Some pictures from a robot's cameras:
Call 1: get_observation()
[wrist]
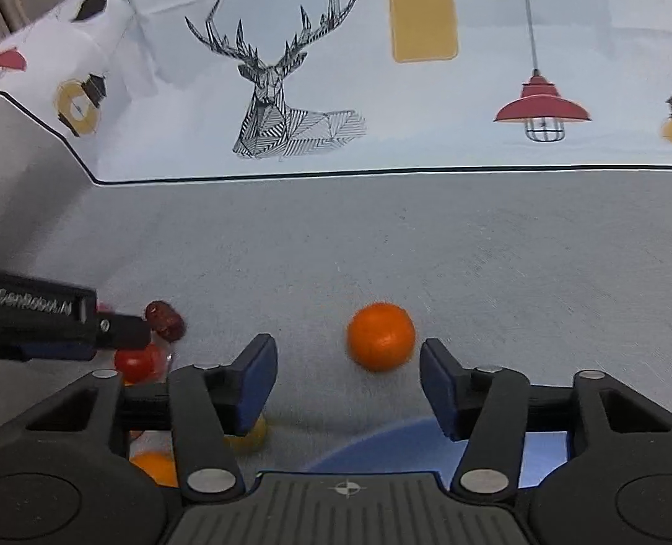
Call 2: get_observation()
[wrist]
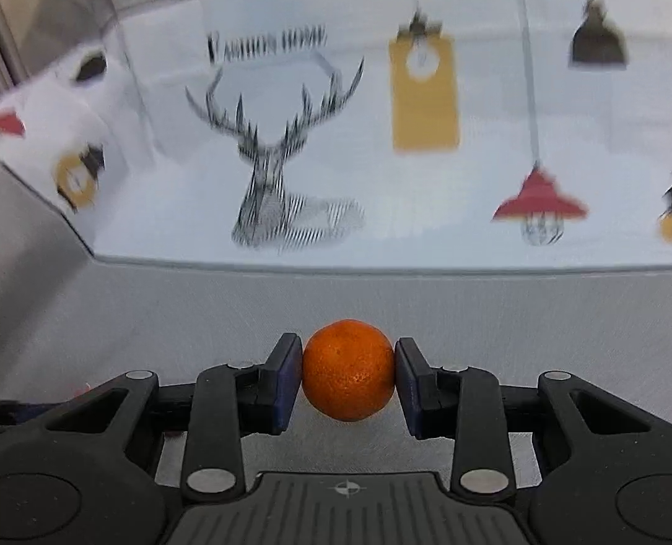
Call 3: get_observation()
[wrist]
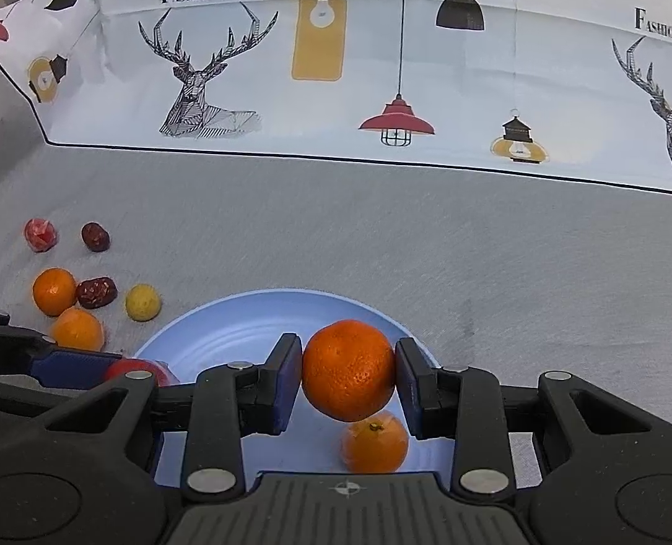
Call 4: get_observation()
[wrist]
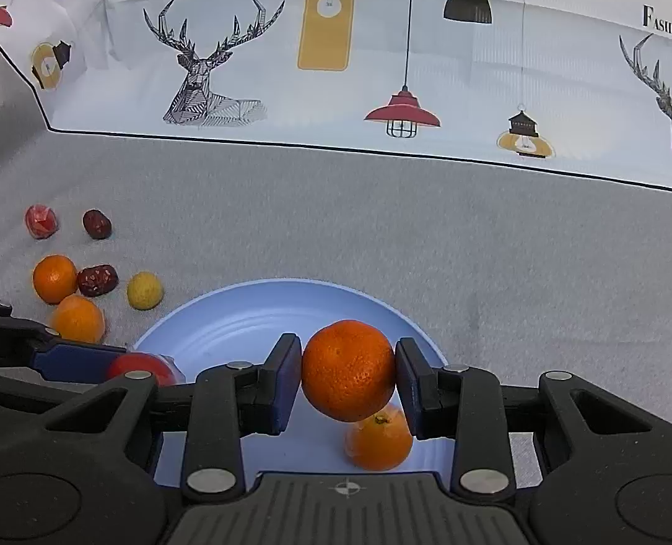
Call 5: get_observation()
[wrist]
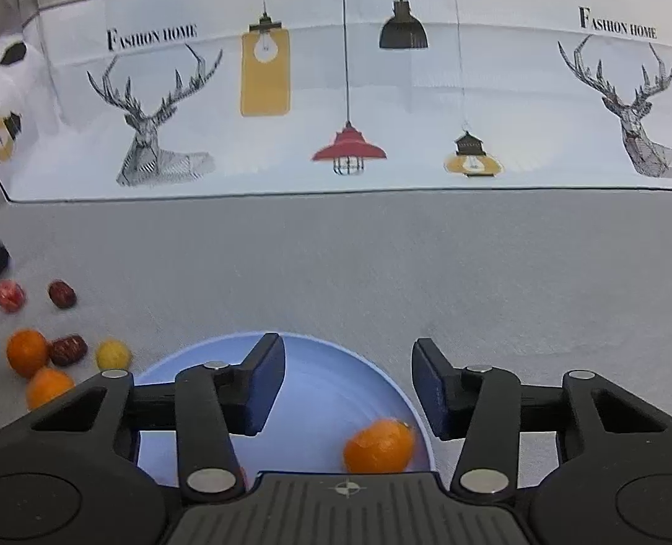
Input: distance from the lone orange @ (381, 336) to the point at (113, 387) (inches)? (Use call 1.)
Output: ~6.6 inches.
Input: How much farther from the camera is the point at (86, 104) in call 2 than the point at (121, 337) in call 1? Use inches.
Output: 8.4 inches.
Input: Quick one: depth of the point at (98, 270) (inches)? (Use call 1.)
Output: ~13.9 inches.
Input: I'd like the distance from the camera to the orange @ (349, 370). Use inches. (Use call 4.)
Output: ~5.3 inches.
